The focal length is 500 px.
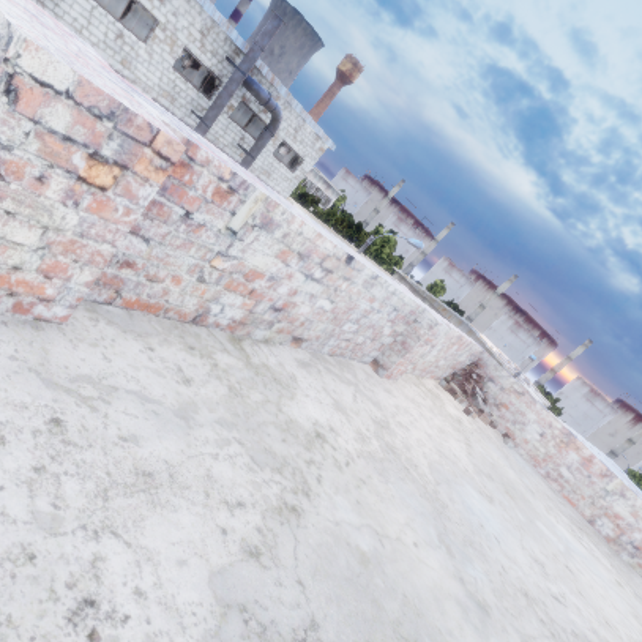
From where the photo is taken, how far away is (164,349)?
2.30 meters

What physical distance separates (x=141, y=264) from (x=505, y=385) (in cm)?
808

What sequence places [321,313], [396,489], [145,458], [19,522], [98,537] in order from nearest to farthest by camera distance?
1. [19,522]
2. [98,537]
3. [145,458]
4. [396,489]
5. [321,313]

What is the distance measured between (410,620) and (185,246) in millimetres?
1890

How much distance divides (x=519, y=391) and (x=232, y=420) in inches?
306

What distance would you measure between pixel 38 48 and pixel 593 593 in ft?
18.9

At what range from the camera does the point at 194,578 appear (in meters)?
1.32

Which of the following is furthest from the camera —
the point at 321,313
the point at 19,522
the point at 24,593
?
the point at 321,313

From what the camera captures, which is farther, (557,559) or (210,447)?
(557,559)

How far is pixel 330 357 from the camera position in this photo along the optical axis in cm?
449

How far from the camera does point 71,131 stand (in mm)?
1392

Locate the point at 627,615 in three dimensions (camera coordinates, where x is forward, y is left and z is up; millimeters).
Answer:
(5081, -2995, -2938)

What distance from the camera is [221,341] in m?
2.90

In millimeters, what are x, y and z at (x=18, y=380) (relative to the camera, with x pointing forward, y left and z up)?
(1423, 925, -181)

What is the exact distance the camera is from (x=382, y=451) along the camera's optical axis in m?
3.49

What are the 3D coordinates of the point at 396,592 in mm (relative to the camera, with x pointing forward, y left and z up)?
(2111, -326, -1180)

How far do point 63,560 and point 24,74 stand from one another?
117 centimetres

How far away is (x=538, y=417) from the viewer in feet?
29.0

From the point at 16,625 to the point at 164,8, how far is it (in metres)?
25.3

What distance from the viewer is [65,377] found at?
63.0 inches

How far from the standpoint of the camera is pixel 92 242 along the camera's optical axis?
1.68m

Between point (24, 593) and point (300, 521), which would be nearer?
point (24, 593)

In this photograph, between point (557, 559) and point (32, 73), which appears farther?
point (557, 559)
